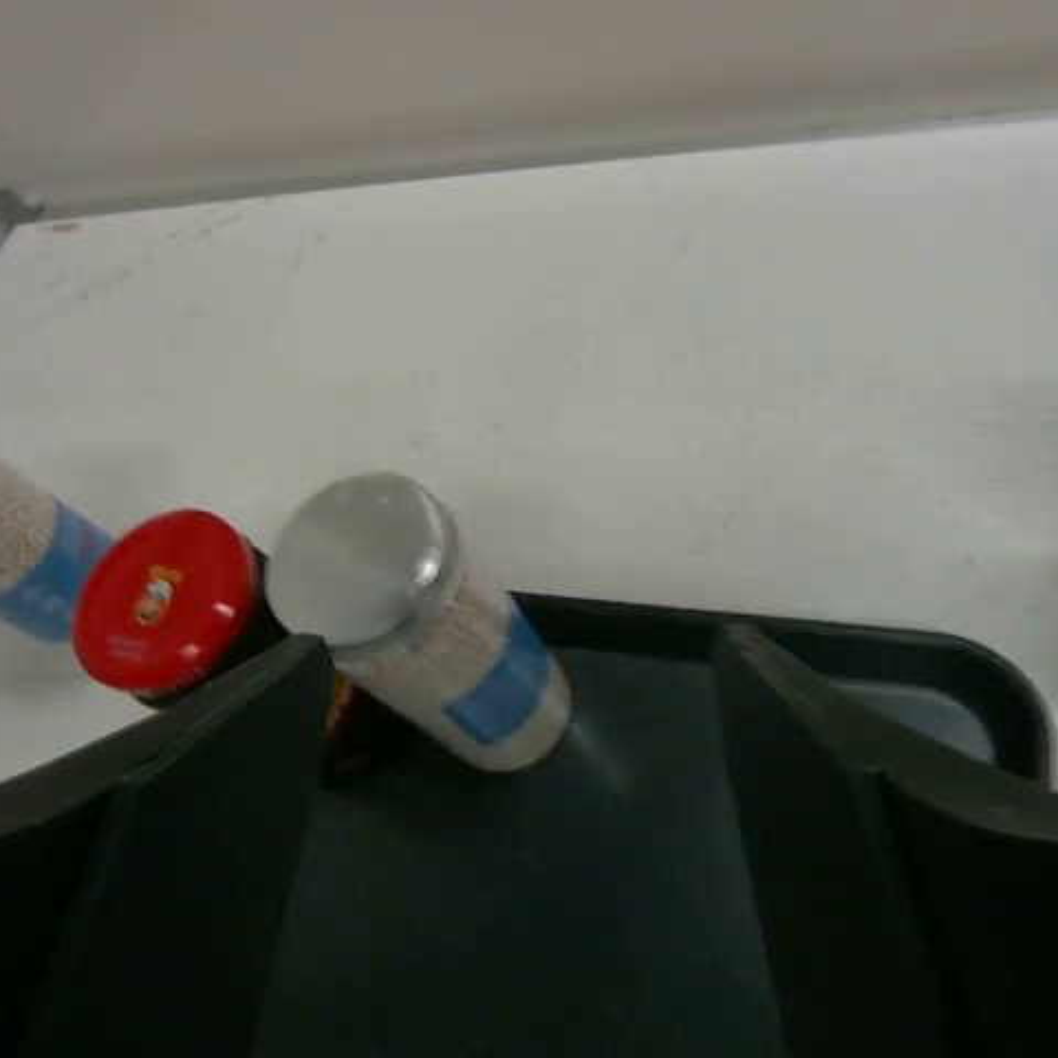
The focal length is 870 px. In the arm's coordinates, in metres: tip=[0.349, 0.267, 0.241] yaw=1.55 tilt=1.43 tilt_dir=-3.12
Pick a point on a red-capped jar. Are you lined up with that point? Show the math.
Red-capped jar: at (173, 611)
Spot straight below the gripper: (692, 879)
Gap right in the picture ≈ -0.143 m
Gap up in the picture ≈ 0.066 m
Picture right, in the arm's axes = (cos(yaw), sin(yaw)) = (cos(1.55), sin(1.55)) = (0.021, 1.000)
Picture up, in the arm's axes = (-sin(yaw), cos(yaw)) = (-1.000, 0.021)
Move = gap right × picture right + gap up × picture up = -0.143 × (0.021, 1.000) + 0.066 × (-1.000, 0.021) = (-0.069, -0.142) m
Goal = tip + move = (0.349, 0.267) + (-0.069, -0.142) = (0.280, 0.125) m
Distance to move = √((-0.069)² + (-0.142)²) = 0.158 m
Lined up (within 0.02 m)? 0.158 ≥ 0.02, so no
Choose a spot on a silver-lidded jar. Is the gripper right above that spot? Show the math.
Silver-lidded jar: at (373, 571)
Spot straight below the gripper: (692, 879)
Gap right in the picture ≈ -0.065 m
Gap up in the picture ≈ 0.062 m
Picture right, in the arm's axes = (cos(yaw), sin(yaw)) = (cos(1.55), sin(1.55)) = (0.021, 1.000)
Picture up, in the arm's axes = (-sin(yaw), cos(yaw)) = (-1.000, 0.021)
Move = gap right × picture right + gap up × picture up = -0.065 × (0.021, 1.000) + 0.062 × (-1.000, 0.021) = (-0.063, -0.064) m
Goal = tip + move = (0.349, 0.267) + (-0.063, -0.064) = (0.286, 0.203) m
Distance to move = √((-0.063)² + (-0.064)²) = 0.090 m
Lined up (within 0.02 m)? 0.090 ≥ 0.02, so no
